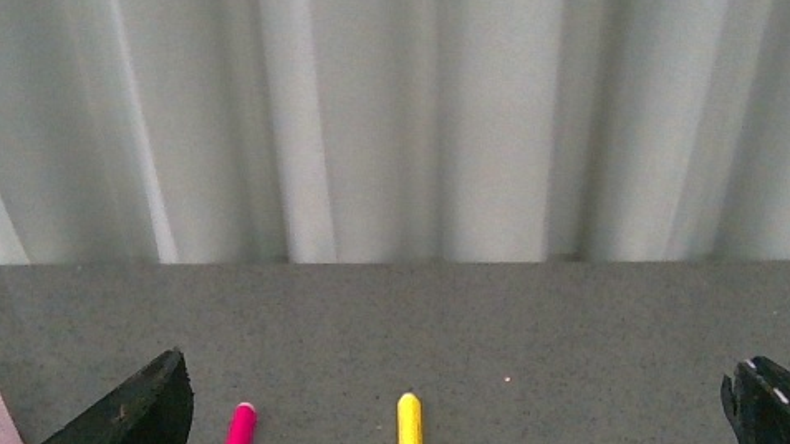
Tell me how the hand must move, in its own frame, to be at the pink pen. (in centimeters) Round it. 11 cm left, 27 cm down and 23 cm forward.
